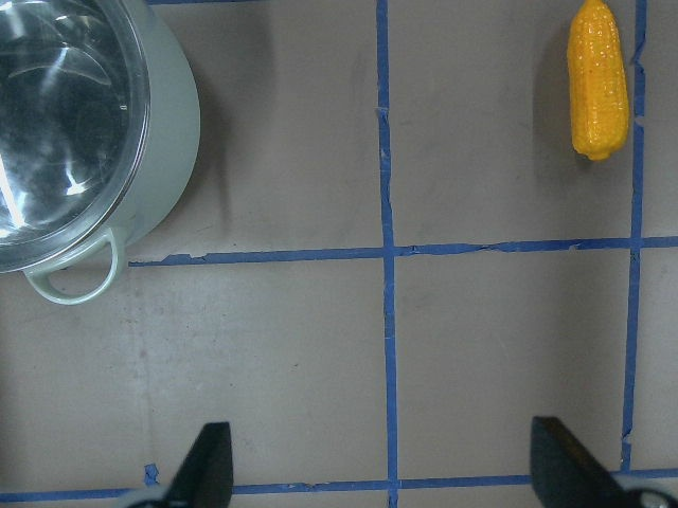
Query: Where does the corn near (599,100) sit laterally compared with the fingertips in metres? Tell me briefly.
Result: Probably 0.206 meters to the right.
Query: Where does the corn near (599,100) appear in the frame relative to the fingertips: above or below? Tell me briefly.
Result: The corn near (599,100) appears above the fingertips in the frame.
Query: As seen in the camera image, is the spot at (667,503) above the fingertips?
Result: No.
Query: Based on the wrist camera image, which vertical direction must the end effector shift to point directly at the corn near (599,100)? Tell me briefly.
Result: Up in the wrist-cam view.
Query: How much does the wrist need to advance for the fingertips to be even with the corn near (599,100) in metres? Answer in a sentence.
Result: I'd say 0.271 meters.
